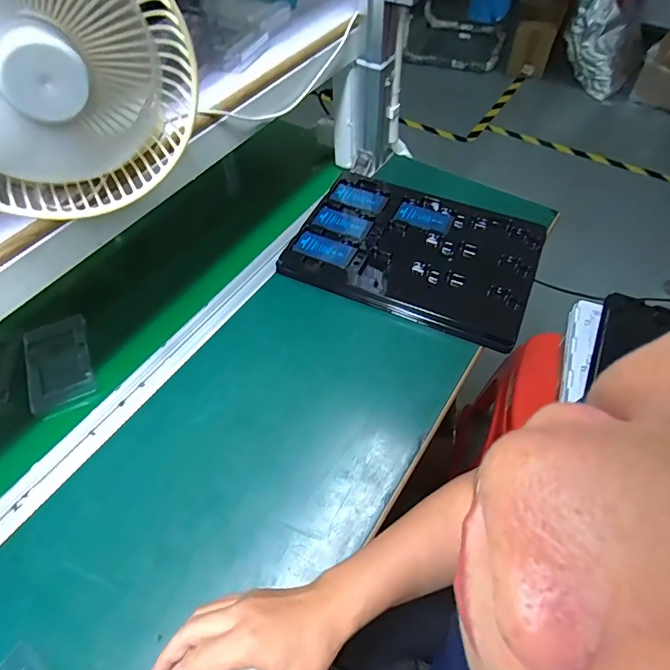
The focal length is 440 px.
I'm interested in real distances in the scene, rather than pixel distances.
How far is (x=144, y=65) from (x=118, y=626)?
47.6 centimetres

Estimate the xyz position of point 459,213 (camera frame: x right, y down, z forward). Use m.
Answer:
(0.186, -0.181, 0.662)

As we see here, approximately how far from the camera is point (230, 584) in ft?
1.362

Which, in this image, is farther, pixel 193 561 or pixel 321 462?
pixel 321 462

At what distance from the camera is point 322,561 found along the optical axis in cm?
42.4

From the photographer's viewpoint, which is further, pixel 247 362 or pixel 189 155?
pixel 247 362

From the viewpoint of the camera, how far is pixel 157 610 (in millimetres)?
402

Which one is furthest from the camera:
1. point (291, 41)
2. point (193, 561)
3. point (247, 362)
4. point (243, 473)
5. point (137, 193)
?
point (291, 41)

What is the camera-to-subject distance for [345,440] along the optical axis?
19.46 inches

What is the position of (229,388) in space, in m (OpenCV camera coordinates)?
(-0.125, 0.064, 0.525)

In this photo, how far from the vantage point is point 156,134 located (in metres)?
0.386

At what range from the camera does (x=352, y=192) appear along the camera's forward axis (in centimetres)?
70.7

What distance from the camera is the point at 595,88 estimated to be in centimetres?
181.6

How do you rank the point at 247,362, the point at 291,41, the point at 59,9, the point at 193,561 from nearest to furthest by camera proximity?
1. the point at 59,9
2. the point at 193,561
3. the point at 247,362
4. the point at 291,41

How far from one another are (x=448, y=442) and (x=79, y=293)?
785 mm

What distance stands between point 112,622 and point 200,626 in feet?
0.367

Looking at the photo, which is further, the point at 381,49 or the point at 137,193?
the point at 381,49

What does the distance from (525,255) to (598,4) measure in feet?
5.038

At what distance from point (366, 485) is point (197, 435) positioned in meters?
0.191

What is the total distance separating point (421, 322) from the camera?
57.3 cm

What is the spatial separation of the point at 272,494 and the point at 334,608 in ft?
0.433

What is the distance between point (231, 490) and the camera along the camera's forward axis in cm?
46.1

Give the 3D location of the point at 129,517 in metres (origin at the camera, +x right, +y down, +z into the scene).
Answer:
(-0.206, 0.183, 0.443)
